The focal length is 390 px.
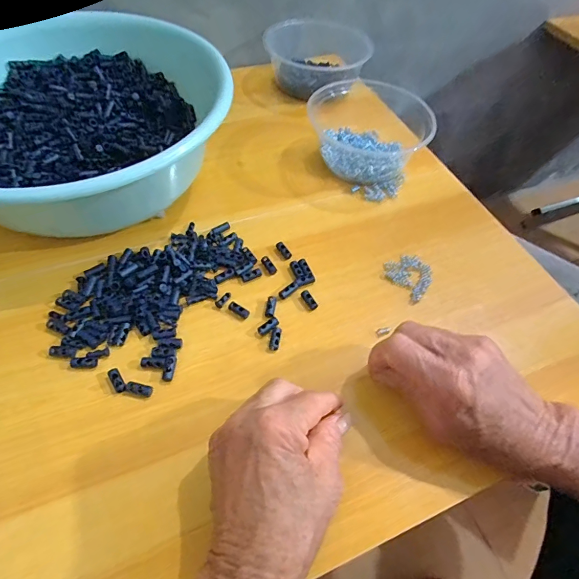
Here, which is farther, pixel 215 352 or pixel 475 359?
pixel 215 352

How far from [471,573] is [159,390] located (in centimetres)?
68.0

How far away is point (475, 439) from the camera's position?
0.247 m

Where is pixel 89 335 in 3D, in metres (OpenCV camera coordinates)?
(-0.161, 0.037, 0.316)

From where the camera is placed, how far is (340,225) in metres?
0.410

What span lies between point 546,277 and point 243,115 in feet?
1.321

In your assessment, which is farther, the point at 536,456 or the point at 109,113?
the point at 109,113

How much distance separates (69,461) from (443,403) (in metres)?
0.251

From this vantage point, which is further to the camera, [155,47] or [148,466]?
[155,47]

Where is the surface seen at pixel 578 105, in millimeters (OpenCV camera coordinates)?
(766, -489, 1043)

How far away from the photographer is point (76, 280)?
1.136ft

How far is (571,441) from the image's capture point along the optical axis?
246mm

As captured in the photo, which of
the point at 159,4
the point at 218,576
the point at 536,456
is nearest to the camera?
the point at 218,576

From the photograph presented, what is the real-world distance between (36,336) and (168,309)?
0.103 meters

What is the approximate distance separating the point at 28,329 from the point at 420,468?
318mm

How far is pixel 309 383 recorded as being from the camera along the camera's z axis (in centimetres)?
31.2

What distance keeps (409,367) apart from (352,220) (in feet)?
0.656

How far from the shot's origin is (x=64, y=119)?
411 mm

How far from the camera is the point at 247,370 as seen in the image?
31.5 centimetres

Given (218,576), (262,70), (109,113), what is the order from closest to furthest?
(218,576) < (109,113) < (262,70)

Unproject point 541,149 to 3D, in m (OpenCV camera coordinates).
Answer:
(0.707, -0.393, 1.101)

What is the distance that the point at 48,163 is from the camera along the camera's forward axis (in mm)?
398

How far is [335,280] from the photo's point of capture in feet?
1.196
